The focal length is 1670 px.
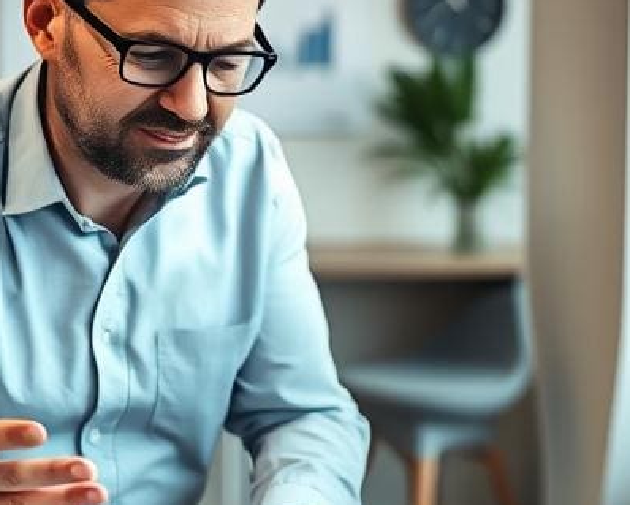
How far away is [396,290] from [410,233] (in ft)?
0.62

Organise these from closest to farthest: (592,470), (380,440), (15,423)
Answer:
(15,423)
(592,470)
(380,440)

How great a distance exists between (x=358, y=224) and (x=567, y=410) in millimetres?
2139

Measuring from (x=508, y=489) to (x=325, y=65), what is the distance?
1416mm

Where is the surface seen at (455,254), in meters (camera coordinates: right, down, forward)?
(0.42, 0.00, 4.98)

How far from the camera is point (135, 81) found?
1735 mm

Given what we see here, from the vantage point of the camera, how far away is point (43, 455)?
1883 millimetres

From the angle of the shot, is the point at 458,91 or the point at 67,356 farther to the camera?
the point at 458,91

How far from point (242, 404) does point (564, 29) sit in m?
1.46

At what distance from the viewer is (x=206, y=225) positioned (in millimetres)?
1969

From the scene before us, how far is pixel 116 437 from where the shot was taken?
191cm

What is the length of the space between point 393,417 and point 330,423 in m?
2.47

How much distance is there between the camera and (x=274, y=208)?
6.65 feet

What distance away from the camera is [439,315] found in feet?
17.2

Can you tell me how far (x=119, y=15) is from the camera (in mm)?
1727

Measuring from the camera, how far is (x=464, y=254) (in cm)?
499

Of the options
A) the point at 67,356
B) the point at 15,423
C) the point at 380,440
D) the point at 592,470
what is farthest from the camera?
the point at 380,440

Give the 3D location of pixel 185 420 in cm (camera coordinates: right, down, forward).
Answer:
(-15, 19, 195)

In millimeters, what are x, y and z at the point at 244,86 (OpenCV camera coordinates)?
(-73, -175, 1797)

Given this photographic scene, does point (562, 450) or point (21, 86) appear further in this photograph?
point (562, 450)

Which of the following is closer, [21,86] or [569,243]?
[21,86]

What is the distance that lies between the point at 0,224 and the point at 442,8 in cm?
353

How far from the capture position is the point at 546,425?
332cm
